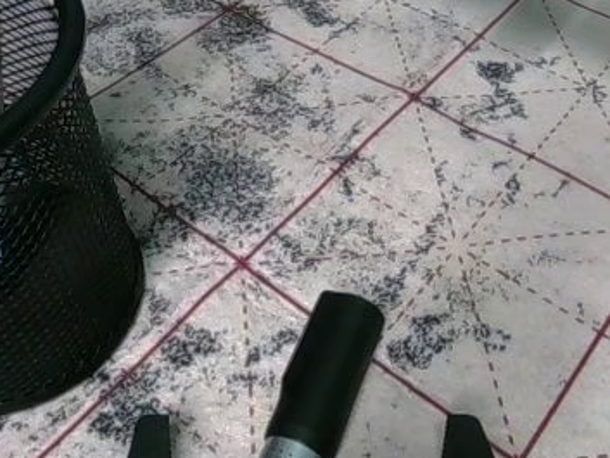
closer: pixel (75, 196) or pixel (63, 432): pixel (75, 196)
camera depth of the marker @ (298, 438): 6.7 inches
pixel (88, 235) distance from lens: 6.8 inches
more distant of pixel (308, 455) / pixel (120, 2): pixel (120, 2)
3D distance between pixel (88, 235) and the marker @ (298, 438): 2.9 inches
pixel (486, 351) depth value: 8.0 inches
